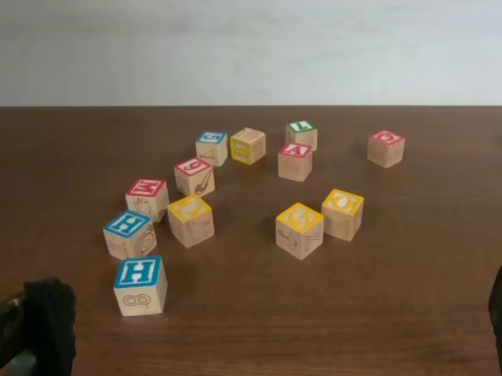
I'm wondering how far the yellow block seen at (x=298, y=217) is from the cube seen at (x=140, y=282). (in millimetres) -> 136 mm
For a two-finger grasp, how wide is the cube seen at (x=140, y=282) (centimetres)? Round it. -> 4 cm
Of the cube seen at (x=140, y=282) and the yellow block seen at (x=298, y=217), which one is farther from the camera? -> the yellow block
